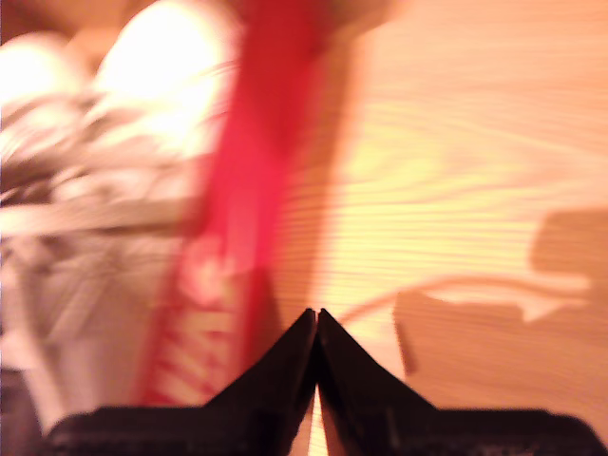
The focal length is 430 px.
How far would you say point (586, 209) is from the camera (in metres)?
0.180

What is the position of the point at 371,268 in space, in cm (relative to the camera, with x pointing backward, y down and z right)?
(-19.8, 1.9, 2.8)

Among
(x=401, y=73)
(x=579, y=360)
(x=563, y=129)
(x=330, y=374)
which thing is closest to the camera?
(x=330, y=374)

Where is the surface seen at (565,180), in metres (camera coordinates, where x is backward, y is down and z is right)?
(-0.186, -0.021, 0.110)

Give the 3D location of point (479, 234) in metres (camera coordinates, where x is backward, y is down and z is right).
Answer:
(-0.189, 0.003, 0.074)

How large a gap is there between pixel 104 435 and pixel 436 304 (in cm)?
15.4

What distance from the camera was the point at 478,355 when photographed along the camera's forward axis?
175 mm

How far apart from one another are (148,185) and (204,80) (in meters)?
0.067

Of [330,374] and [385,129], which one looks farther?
[385,129]

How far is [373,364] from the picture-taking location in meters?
0.095

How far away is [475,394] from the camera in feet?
0.561

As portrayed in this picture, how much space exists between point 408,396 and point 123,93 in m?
0.185

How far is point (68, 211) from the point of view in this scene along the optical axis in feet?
0.428

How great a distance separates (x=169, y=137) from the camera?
0.596 ft

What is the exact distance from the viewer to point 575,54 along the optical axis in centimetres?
20.2

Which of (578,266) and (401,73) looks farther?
(401,73)

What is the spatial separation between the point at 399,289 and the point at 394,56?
12.4 centimetres

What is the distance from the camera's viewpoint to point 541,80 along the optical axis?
7.99 inches

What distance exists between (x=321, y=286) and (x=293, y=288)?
0.014 m

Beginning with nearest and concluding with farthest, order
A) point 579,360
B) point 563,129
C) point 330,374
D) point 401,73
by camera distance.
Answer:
point 330,374, point 579,360, point 563,129, point 401,73

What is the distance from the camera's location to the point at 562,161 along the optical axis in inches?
7.44

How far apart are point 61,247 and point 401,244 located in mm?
134

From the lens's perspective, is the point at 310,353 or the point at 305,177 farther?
the point at 305,177
